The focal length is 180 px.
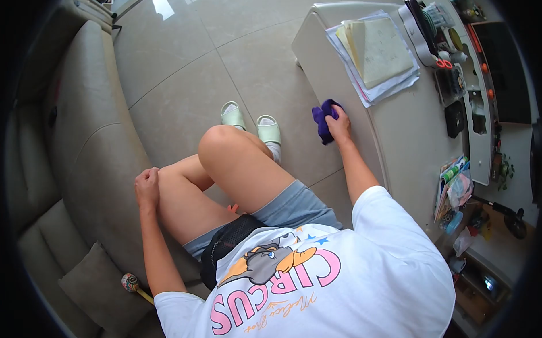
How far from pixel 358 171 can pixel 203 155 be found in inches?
13.52

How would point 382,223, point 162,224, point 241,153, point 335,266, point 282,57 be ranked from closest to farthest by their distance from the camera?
point 335,266 < point 382,223 < point 241,153 < point 162,224 < point 282,57

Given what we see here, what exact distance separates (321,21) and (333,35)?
0.252ft

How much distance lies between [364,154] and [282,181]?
1.025ft

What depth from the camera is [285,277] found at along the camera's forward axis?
203mm

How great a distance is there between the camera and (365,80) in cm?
35.0

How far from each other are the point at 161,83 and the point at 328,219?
2.864 feet

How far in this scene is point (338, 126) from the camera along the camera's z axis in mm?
456

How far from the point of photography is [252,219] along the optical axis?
39.6 centimetres

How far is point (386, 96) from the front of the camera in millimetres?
374

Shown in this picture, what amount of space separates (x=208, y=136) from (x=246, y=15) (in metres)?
0.733

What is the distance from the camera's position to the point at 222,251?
33.3 cm

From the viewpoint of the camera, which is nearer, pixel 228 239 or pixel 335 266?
pixel 335 266

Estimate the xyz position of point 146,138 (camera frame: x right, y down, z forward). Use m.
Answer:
(-0.608, -0.142, 0.696)

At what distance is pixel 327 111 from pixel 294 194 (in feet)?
0.938

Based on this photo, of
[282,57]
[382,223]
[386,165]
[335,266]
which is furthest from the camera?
[282,57]

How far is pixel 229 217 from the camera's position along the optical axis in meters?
0.475

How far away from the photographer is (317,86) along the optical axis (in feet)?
2.029

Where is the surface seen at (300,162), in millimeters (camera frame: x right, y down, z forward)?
(139, -30, 823)

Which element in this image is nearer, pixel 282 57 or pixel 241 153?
pixel 241 153

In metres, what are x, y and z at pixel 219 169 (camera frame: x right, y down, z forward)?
(-0.101, 0.002, 0.337)

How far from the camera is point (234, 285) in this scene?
8.22 inches

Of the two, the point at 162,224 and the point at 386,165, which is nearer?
the point at 162,224
